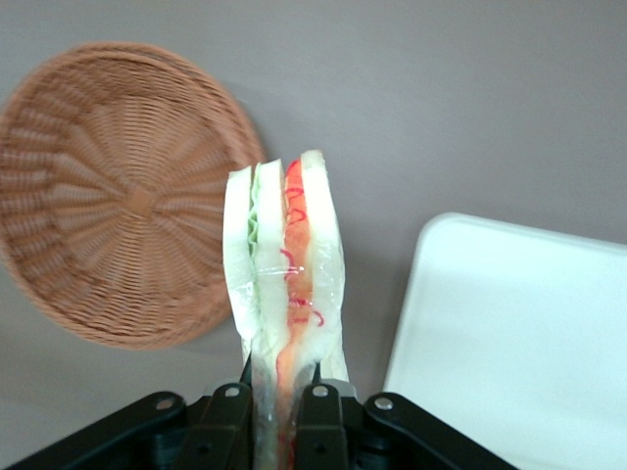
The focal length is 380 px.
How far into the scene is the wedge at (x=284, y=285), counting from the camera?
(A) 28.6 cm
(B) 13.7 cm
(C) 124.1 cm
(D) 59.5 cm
B
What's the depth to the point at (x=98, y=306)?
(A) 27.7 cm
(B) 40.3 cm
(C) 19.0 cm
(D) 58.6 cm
B
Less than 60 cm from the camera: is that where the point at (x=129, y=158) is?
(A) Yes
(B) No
A
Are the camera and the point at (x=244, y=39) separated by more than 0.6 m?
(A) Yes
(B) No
B
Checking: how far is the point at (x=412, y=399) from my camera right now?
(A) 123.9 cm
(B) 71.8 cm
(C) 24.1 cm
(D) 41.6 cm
D
